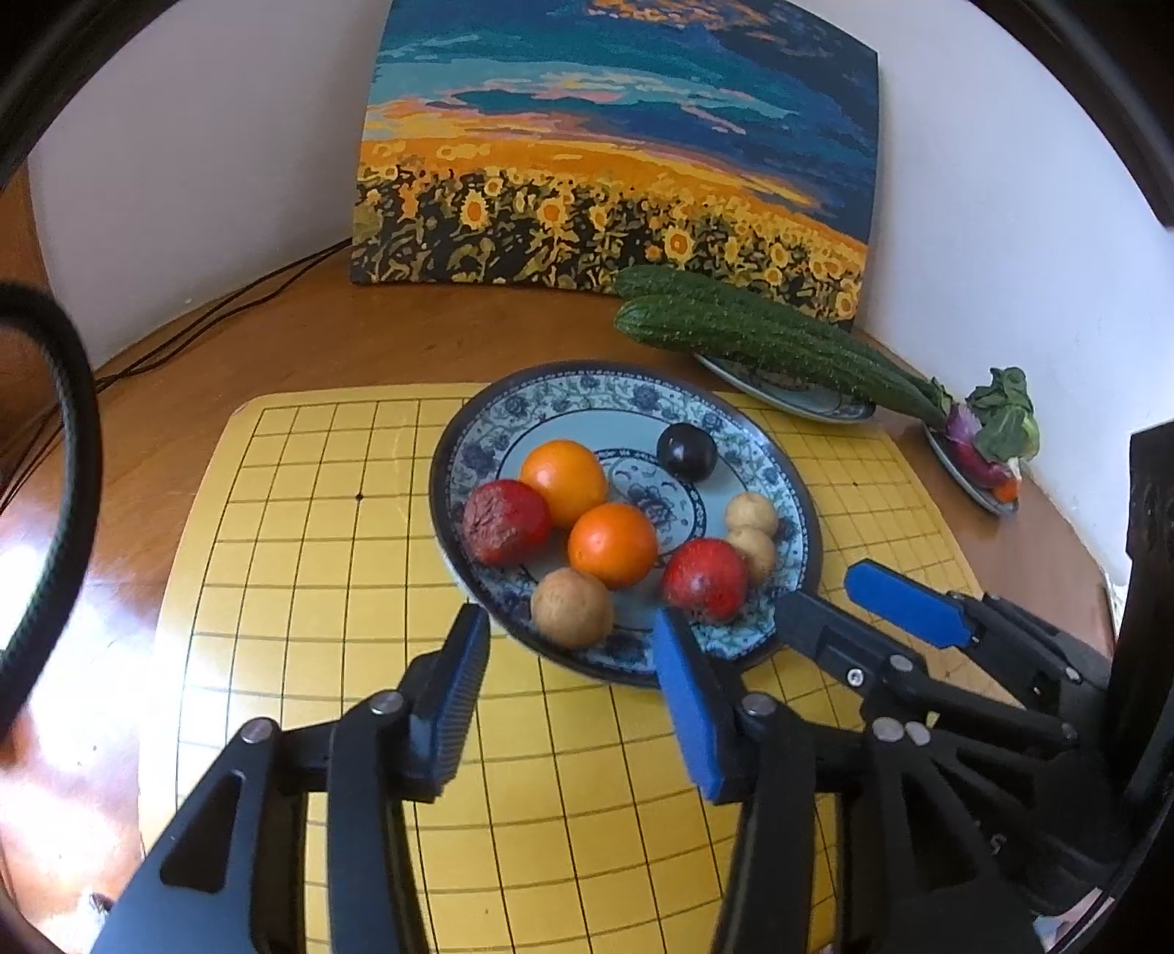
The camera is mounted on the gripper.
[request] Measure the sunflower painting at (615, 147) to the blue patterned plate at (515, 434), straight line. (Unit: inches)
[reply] ~11 inches
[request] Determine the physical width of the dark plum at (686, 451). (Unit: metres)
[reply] I'd say 0.03 metres.
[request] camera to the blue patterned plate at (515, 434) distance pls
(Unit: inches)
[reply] That's 8 inches.
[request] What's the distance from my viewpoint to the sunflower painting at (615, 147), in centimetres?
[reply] Depth: 28 centimetres.
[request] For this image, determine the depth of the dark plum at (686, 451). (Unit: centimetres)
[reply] Approximately 20 centimetres.
